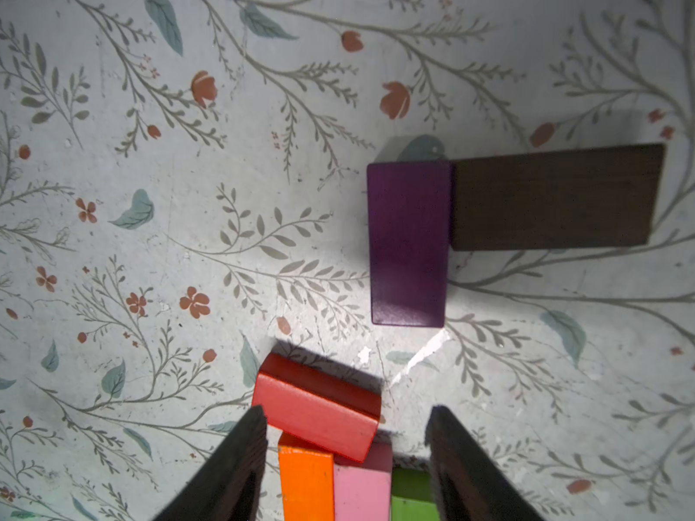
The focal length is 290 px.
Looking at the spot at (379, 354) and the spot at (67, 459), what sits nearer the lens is the spot at (379, 354).
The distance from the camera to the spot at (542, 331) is 12.0 cm.
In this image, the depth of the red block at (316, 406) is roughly 13.7 cm.
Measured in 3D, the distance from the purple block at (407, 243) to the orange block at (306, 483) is 13.1 cm.
